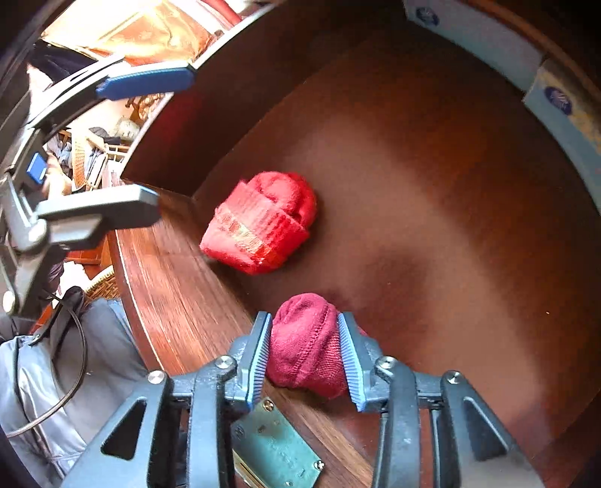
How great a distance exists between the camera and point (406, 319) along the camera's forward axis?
5.15 inches

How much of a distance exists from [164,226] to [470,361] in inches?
9.69

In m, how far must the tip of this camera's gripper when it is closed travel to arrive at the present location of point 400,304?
0.059

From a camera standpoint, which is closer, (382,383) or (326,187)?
(382,383)

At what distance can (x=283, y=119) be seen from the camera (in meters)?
0.163

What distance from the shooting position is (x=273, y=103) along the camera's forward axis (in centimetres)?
16.3

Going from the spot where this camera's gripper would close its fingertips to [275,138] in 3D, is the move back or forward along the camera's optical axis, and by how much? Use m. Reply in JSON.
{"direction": "forward", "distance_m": 0.037}

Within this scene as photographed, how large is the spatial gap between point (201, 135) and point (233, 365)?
0.174 m

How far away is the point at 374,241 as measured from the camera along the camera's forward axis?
0.139 m

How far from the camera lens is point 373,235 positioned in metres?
0.140

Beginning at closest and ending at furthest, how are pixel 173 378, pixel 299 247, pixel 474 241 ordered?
pixel 173 378, pixel 474 241, pixel 299 247

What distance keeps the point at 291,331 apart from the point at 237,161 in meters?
0.146

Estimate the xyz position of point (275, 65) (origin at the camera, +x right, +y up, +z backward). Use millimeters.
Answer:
(-22, 151, -132)

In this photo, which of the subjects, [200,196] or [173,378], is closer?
[173,378]

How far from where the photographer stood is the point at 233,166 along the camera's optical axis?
7.14 inches

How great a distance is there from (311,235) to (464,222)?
0.335 ft

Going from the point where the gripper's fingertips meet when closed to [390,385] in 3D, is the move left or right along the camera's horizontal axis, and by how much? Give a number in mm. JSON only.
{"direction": "right", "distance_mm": 27}

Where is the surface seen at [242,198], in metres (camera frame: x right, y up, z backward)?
(-0.040, 0.040, -0.144)

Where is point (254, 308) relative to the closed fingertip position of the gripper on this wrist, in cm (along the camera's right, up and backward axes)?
(-3.9, -0.1, -4.3)

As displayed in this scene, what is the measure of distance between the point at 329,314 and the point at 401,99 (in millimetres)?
156

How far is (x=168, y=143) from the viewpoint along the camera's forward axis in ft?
0.483

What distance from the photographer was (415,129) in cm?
12.6

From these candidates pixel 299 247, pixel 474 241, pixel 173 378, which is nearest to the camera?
pixel 173 378

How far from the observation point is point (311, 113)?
0.154 metres

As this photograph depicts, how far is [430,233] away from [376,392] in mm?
101

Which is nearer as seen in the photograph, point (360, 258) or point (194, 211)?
point (360, 258)

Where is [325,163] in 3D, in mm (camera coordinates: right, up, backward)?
(15, 66, -151)
